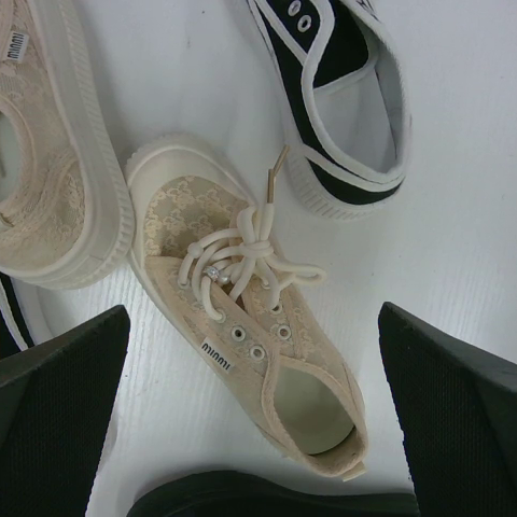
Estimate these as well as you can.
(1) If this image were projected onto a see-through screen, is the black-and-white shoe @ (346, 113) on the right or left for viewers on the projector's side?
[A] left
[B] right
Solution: B
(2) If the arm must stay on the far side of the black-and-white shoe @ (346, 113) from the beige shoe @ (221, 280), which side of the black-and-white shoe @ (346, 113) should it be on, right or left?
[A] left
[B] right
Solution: B
